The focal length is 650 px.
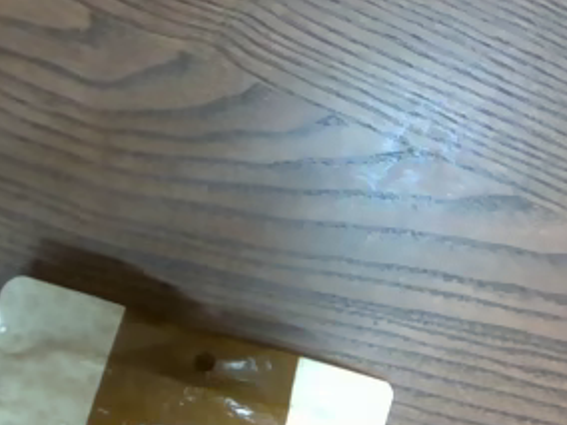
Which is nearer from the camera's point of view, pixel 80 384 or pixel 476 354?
pixel 80 384

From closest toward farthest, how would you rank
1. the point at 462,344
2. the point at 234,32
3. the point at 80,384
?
the point at 80,384 < the point at 234,32 < the point at 462,344

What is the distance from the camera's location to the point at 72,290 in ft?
0.768

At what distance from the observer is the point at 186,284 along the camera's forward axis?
25.5 cm

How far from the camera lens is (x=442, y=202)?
25.9 centimetres

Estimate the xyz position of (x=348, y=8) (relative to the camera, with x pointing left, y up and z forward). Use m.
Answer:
(-0.025, 0.078, 0.248)

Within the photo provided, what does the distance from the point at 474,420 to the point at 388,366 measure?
0.144 feet

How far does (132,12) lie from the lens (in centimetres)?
24.2

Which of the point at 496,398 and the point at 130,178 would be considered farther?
the point at 496,398

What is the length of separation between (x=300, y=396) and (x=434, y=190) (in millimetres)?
95

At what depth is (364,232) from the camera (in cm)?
25.8

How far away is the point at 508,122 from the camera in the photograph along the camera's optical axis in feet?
0.845

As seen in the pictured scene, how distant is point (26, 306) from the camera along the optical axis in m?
0.230

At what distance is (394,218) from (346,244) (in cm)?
2.2

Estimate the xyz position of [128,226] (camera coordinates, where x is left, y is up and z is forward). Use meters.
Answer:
(0.060, -0.005, 0.251)

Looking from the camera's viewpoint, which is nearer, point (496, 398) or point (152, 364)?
point (152, 364)

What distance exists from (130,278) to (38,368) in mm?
47

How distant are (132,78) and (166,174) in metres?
0.038

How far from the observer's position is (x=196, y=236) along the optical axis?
0.253 m

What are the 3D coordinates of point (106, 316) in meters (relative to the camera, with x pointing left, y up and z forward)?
(0.064, -0.038, 0.234)

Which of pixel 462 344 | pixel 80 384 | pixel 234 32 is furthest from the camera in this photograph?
pixel 462 344

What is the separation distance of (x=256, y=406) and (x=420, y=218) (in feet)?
0.316

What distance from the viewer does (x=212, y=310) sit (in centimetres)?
25.7
